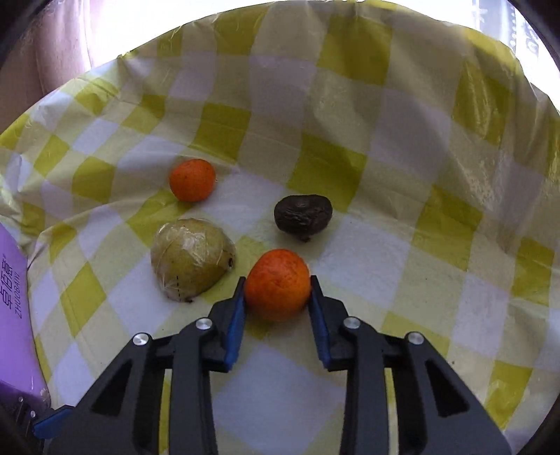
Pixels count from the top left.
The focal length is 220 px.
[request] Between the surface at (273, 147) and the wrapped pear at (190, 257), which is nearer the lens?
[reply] the wrapped pear at (190, 257)
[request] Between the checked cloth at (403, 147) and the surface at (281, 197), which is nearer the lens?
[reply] the checked cloth at (403, 147)
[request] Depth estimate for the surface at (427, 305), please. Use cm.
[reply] 11.5 centimeters
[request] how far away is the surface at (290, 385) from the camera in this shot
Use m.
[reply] 0.095 meters
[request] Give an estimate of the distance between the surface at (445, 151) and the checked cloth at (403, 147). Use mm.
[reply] 35 millimeters
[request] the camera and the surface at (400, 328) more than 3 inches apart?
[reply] yes
